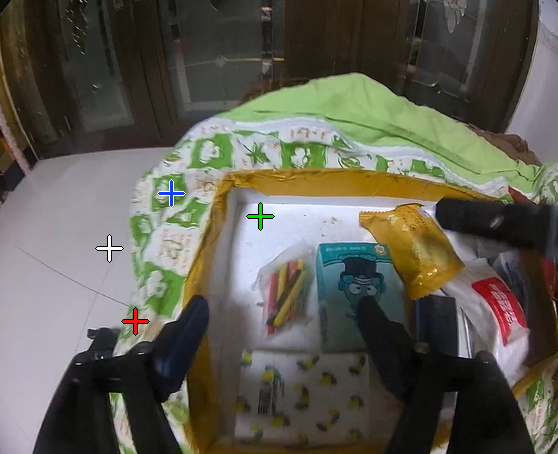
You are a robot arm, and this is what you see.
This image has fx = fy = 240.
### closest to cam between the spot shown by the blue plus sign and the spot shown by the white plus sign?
the spot shown by the blue plus sign

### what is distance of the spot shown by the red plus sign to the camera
around 15.5 centimeters

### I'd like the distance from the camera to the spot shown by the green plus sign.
around 19.6 centimeters

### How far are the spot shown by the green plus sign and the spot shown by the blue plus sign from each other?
around 9.8 centimeters

